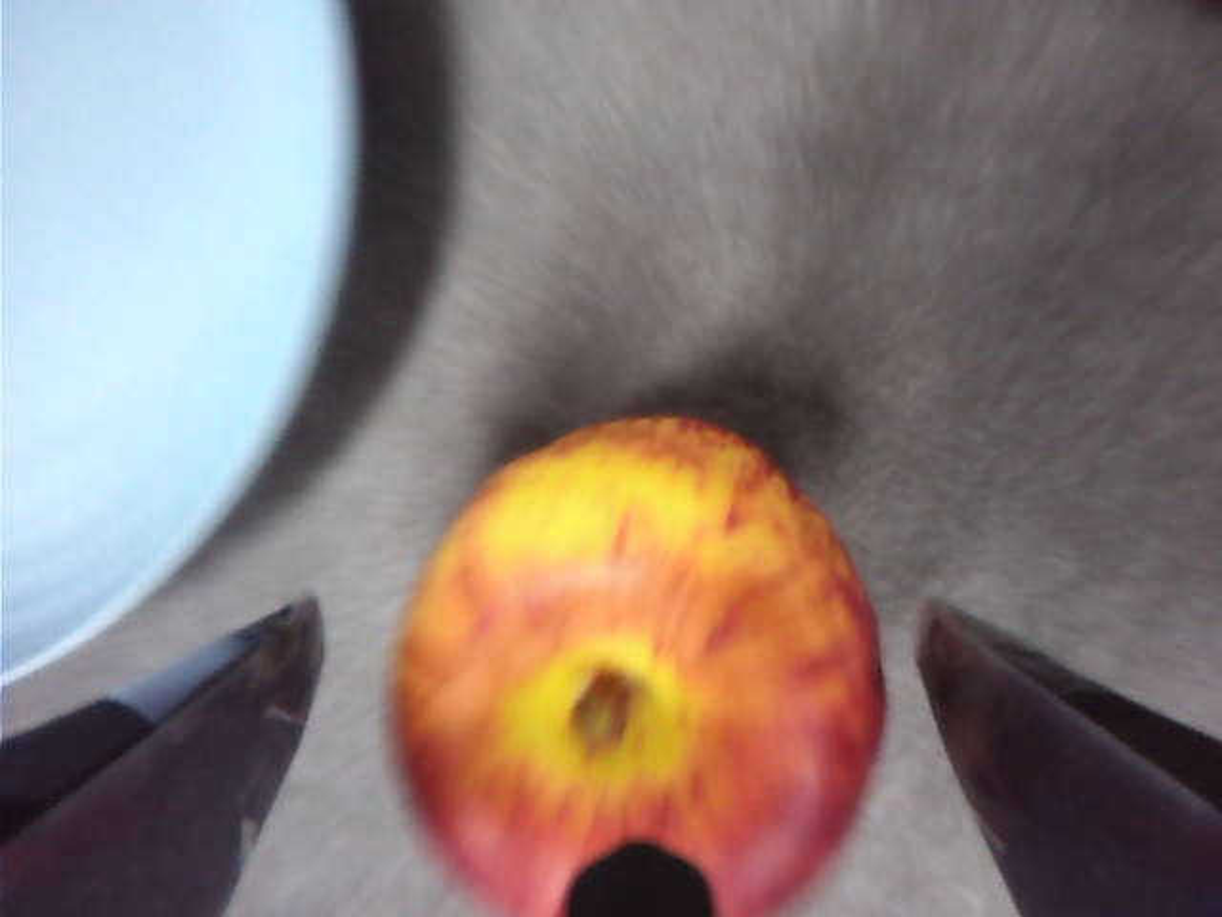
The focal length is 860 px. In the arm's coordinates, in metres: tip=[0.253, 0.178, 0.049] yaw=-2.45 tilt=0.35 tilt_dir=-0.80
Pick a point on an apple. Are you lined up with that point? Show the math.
Apple: pixel (638, 650)
Spot straight below the gripper: (625, 622)
Error right in the picture ≈ 0.003 m
Error up in the picture ≈ 0.003 m
Picture right, in the arm's axes = (cos(yaw), sin(yaw)) = (cos(-2.45), sin(-2.45)) = (-0.770, -0.638)
Picture up, in the arm's axes = (-sin(yaw), cos(yaw)) = (0.638, -0.770)
Move = error right * picture right + error up * picture up = 0.003 * (-0.770, -0.638) + 0.003 * (0.638, -0.770) = (0.000, -0.004) m
Goal = tip + move = (0.253, 0.178) + (0.000, -0.004) = (0.253, 0.174) m
Distance to move = sqrt(0.000^2 + (-0.004)^2) = 0.004 m
Lined up (within 0.02 m)? 0.004 < 0.02, so yes
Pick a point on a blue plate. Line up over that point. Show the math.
Blue plate: pixel (136, 287)
Spot straight below the gripper: (625, 622)
Error right in the picture ≈ -0.098 m
Error up in the picture ≈ 0.058 m
Picture right, in the arm's axes = (cos(yaw), sin(yaw)) = (cos(-2.45), sin(-2.45)) = (-0.770, -0.638)
Picture up, in the arm's axes = (-sin(yaw), cos(yaw)) = (0.638, -0.770)
Move = error right * picture right + error up * picture up = -0.098 * (-0.770, -0.638) + 0.058 * (0.638, -0.770) = (0.112, 0.018) m
Goal = tip + move = (0.253, 0.178) + (0.112, 0.018) = (0.365, 0.196) m
Distance to move = sqrt(0.112^2 + 0.018^2) = 0.113 m
Lined up to begin with (within 0.02 m)? 0.113 >= 0.02, so no
